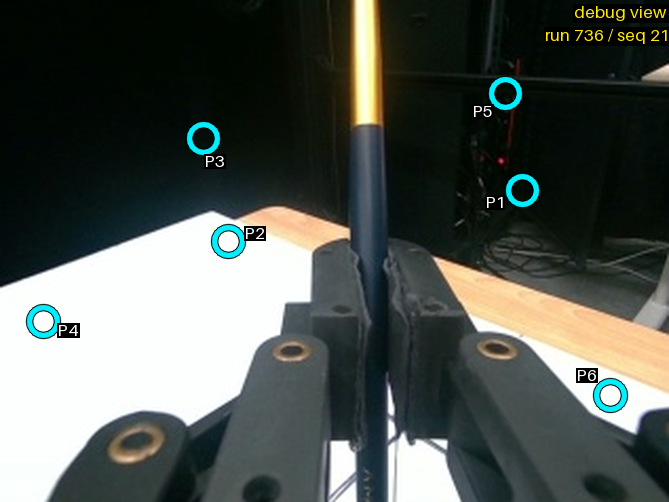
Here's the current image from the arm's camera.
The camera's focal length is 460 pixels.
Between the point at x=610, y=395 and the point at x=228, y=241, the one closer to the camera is the point at x=610, y=395.
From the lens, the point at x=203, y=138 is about one hundred seven centimetres away.
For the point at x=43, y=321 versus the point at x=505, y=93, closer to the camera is the point at x=43, y=321.
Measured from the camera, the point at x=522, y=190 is one hundred ninety-one centimetres away.
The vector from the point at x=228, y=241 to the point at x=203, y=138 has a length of sixty-five centimetres.
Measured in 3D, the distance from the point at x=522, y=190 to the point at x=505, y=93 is one hundred two centimetres.
